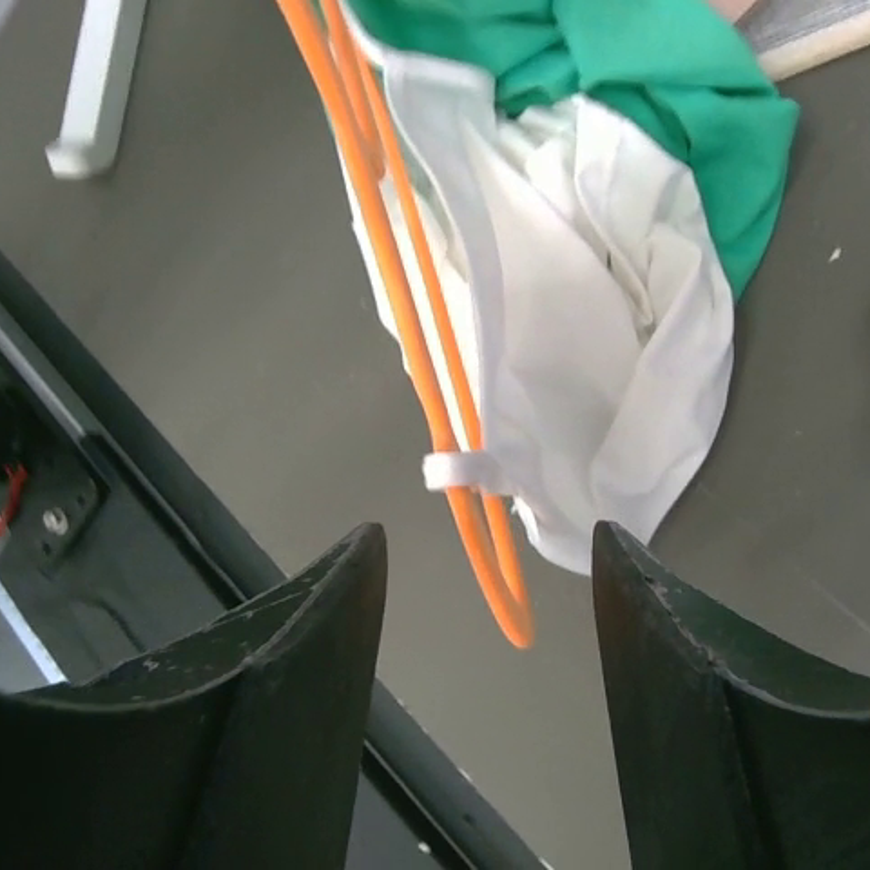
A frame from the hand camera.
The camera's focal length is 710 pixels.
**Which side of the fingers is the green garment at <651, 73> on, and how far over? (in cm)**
Should be 6.4 centimetres to the right.

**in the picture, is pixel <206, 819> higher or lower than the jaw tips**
In the picture, pixel <206, 819> appears lower than the jaw tips.

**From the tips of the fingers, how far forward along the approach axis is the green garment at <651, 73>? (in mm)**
I'd say 220 millimetres.

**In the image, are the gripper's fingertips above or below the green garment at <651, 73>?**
In the image, the gripper's fingertips are below the green garment at <651, 73>.

